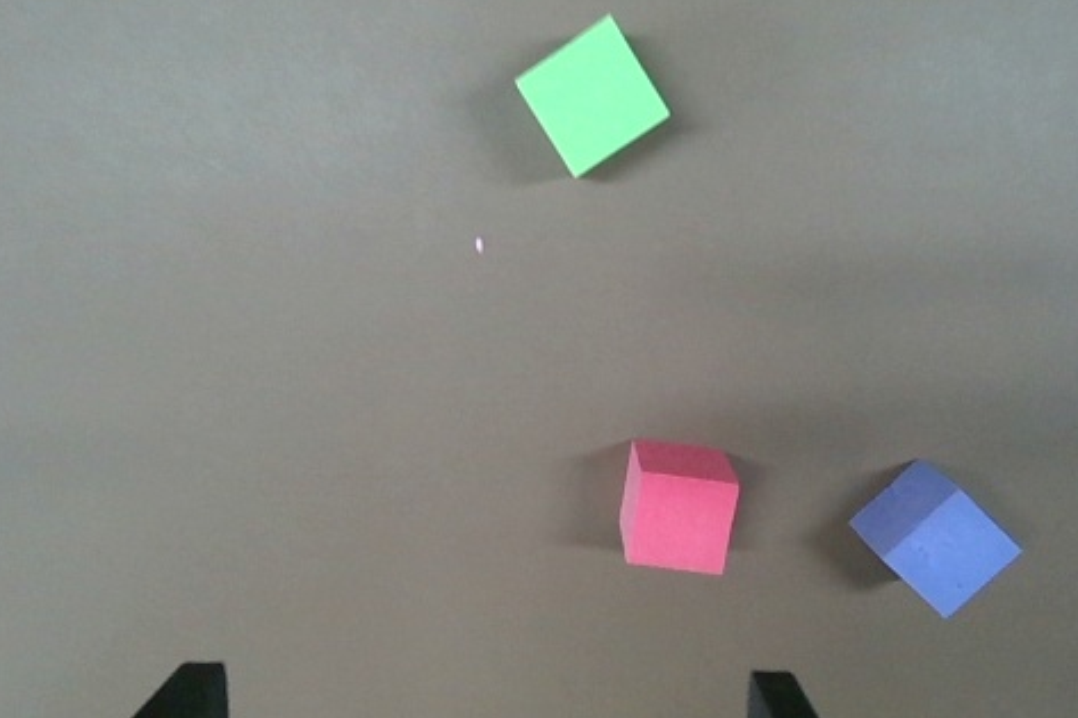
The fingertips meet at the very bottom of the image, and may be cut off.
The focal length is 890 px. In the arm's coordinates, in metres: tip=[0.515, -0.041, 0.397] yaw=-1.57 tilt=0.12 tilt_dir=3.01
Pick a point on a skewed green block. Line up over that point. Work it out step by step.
Skewed green block: pixel (591, 96)
Where the gripper would land: (538, 346)
Offset right in the picture ≈ 0.033 m
Offset up in the picture ≈ 0.146 m
Picture right, in the arm's axes = (cos(yaw), sin(yaw)) = (cos(-1.57), sin(-1.57)) = (0.001, -1.000)
Picture up, in the arm's axes = (-sin(yaw), cos(yaw)) = (1.000, 0.001)
Move = offset right · picture right + offset up · picture up = 0.033 · (0.001, -1.000) + 0.146 · (1.000, 0.001) = (0.146, -0.033) m
Target = tip + move = (0.515, -0.041) + (0.146, -0.033) = (0.661, -0.074) m
Length of the move = √(0.146² + (-0.033)²) = 0.150 m
Lined up before the move (within 0.02 m)? 0.150 ≥ 0.02, so no
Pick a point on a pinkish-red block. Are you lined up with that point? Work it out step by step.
Pinkish-red block: pixel (682, 486)
Where the gripper would land: (538, 346)
Offset right in the picture ≈ 0.085 m
Offset up in the picture ≈ -0.075 m
Picture right, in the arm's axes = (cos(yaw), sin(yaw)) = (cos(-1.57), sin(-1.57)) = (0.001, -1.000)
Picture up, in the arm's axes = (-sin(yaw), cos(yaw)) = (1.000, 0.001)
Move = offset right · picture right + offset up · picture up = 0.085 · (0.001, -1.000) + (-0.075) · (1.000, 0.001) = (-0.075, -0.085) m
Target = tip + move = (0.515, -0.041) + (-0.075, -0.085) = (0.440, -0.126) m
Length of the move = √((-0.075)² + (-0.085)²) = 0.113 m
Lined up (within 0.02 m)? 0.113 ≥ 0.02, so no
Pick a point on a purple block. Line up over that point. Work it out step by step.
Purple block: pixel (926, 525)
Where the gripper would land: (538, 346)
Offset right in the picture ≈ 0.231 m
Offset up in the picture ≈ -0.102 m
Picture right, in the arm's axes = (cos(yaw), sin(yaw)) = (cos(-1.57), sin(-1.57)) = (0.001, -1.000)
Picture up, in the arm's axes = (-sin(yaw), cos(yaw)) = (1.000, 0.001)
Move = offset right · picture right + offset up · picture up = 0.231 · (0.001, -1.000) + (-0.102) · (1.000, 0.001) = (-0.102, -0.231) m
Target = tip + move = (0.515, -0.041) + (-0.102, -0.231) = (0.413, -0.272) m
Length of the move = √((-0.102)² + (-0.231)²) = 0.253 m
Lined up before the move (within 0.02 m)? 0.253 ≥ 0.02, so no
